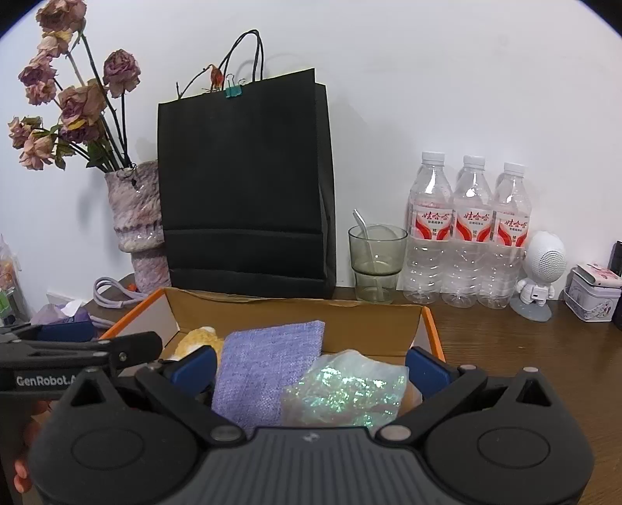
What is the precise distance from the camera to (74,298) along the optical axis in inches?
30.76

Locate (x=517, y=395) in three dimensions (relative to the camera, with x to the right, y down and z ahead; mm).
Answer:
(59, 33, 62)

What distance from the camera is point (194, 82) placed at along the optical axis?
394 mm

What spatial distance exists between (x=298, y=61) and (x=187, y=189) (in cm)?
26.1

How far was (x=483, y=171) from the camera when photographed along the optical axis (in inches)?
13.22

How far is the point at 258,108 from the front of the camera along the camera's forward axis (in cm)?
30.7

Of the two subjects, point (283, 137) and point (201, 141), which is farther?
point (201, 141)

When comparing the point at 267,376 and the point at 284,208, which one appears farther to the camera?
the point at 284,208

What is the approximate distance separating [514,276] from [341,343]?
0.297 m

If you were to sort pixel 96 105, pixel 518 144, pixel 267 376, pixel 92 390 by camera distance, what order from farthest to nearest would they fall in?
pixel 518 144, pixel 96 105, pixel 267 376, pixel 92 390

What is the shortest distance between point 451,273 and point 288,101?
0.326 meters

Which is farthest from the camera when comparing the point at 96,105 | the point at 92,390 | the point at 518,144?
the point at 518,144

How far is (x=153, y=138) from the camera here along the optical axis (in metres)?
0.464

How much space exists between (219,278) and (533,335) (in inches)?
18.72

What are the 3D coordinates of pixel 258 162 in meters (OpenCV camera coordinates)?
(-0.066, -0.146, 0.333)

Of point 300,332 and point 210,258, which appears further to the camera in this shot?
point 210,258

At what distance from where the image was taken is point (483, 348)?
31.9cm

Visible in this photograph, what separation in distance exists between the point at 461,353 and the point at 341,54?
0.452m

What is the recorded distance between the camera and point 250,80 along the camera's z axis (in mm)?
381

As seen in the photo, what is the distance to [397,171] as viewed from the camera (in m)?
0.400

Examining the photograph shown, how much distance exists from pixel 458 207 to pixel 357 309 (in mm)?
209

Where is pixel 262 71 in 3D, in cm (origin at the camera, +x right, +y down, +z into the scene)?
(-7.8, -33.4, 37.1)

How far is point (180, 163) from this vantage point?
358mm
